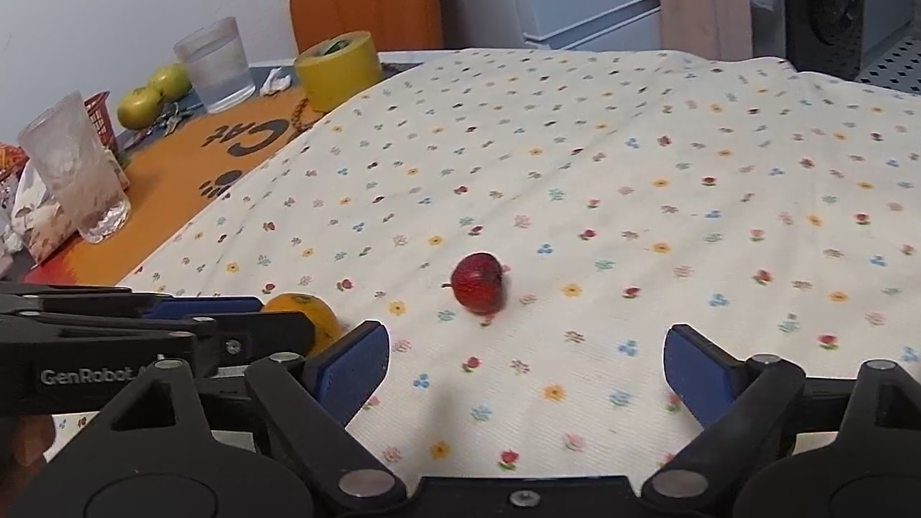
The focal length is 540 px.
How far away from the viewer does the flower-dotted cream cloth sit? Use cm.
22.6 centimeters
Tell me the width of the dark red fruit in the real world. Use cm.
2.3 centimeters
